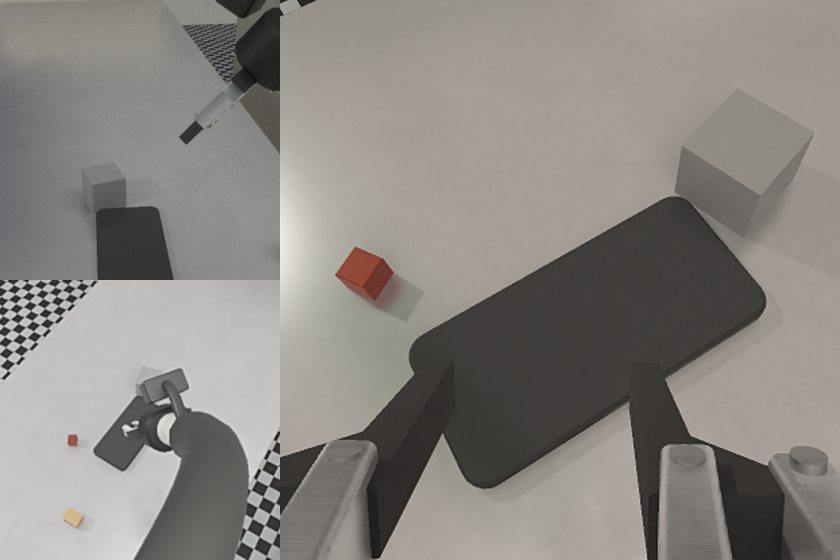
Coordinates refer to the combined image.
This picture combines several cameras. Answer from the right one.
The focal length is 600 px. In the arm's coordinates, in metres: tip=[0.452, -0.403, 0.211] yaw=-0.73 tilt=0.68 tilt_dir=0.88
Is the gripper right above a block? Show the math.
Block: pixel (364, 273)
Where the gripper would land if lowered straight down: (582, 480)
Gap right in the image ≈ -0.103 m
Gap up in the image ≈ 0.089 m
Image right, in the arm's axes = (cos(yaw), sin(yaw)) = (cos(-0.73), sin(-0.73)) = (0.745, -0.667)
Image up, in the arm's axes = (-sin(yaw), cos(yaw)) = (0.667, 0.745)
Move = gap right × image right + gap up × image up = -0.103 × (0.745, -0.667) + 0.089 × (0.667, 0.745) = (-0.017, 0.135) m
New position = tip + move = (0.452, -0.403) + (-0.017, 0.135) = (0.435, -0.268) m
Length of the move = √((-0.017)² + 0.135²) = 0.136 m
Lined up (within 0.02 m)? 0.136 ≥ 0.02, so no
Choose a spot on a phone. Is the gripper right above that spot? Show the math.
Phone: pixel (585, 336)
Where the gripper would land if lowered straight down: (582, 480)
Gap right in the image ≈ 0.001 m
Gap up in the image ≈ 0.059 m
Image right, in the arm's axes = (cos(yaw), sin(yaw)) = (cos(-0.73), sin(-0.73)) = (0.745, -0.667)
Image up, in the arm's axes = (-sin(yaw), cos(yaw)) = (0.667, 0.745)
Move = gap right × image right + gap up × image up = 0.001 × (0.745, -0.667) + 0.059 × (0.667, 0.745) = (0.040, 0.043) m
New position = tip + move = (0.452, -0.403) + (0.040, 0.043) = (0.492, -0.360) m
Length of the move = √(0.040² + 0.043²) = 0.059 m
Lined up (within 0.02 m)? 0.059 ≥ 0.02, so no
